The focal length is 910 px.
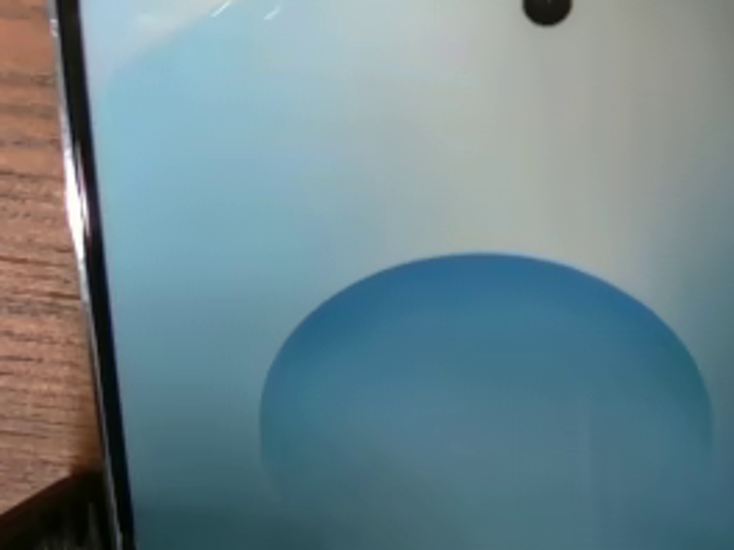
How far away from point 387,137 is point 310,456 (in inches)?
1.28

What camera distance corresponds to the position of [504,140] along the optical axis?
0.220 feet

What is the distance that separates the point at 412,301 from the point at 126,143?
0.026 m

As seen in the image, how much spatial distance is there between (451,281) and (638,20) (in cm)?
2.6

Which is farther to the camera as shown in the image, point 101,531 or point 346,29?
point 101,531

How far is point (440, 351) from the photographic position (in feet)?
0.254

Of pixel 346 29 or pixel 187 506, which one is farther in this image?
pixel 187 506

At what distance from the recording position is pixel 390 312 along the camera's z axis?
76 millimetres

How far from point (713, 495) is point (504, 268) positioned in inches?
1.24

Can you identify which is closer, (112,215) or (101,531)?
(112,215)

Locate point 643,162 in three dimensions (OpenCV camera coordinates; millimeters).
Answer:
(21, -9, 67)

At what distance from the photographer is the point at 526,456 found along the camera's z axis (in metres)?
0.082

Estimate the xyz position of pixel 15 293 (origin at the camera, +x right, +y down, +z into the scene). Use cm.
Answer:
(-3.2, 0.1, 8.9)

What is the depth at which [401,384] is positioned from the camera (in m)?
0.080

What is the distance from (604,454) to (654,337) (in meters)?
0.013

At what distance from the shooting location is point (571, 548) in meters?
0.087

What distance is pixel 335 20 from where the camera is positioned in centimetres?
6.4

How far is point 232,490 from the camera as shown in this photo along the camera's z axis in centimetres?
8.8

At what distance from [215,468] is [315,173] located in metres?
0.032

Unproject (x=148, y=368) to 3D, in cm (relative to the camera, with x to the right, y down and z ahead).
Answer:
(-1.9, 0.8, 8.2)

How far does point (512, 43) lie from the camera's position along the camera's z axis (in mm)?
63
